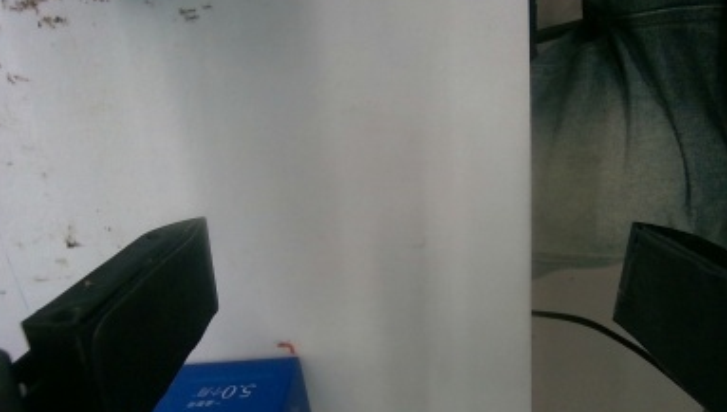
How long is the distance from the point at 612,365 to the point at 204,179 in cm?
111.7

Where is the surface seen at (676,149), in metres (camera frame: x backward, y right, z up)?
(-0.296, 0.231, 0.042)

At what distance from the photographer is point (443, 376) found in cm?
25.1

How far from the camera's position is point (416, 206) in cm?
22.1

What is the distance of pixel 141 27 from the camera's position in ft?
0.663

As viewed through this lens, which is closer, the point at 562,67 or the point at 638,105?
the point at 638,105

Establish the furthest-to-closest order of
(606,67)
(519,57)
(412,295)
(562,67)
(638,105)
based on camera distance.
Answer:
(562,67) > (606,67) > (638,105) > (412,295) > (519,57)

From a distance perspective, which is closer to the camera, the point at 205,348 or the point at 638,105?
the point at 205,348

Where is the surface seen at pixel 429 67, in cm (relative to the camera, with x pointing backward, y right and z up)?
(-20.1, 3.3, 6.8)

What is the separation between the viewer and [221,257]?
0.767 ft

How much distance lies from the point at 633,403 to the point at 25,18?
4.331 ft

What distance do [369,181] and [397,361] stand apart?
113mm

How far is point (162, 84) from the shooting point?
20.9 cm

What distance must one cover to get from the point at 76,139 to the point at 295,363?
0.564 ft

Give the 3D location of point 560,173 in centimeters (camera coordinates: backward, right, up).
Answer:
(-31.9, 15.5, 2.5)

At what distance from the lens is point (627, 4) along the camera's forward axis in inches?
12.37

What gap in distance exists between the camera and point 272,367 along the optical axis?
9.56 inches

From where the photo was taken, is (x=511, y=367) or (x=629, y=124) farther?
(x=629, y=124)

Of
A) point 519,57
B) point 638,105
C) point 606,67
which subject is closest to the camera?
point 519,57

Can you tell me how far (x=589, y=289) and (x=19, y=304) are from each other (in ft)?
3.250

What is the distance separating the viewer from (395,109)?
8.17 inches

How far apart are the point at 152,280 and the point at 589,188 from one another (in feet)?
1.060

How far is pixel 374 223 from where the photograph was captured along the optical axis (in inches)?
8.85
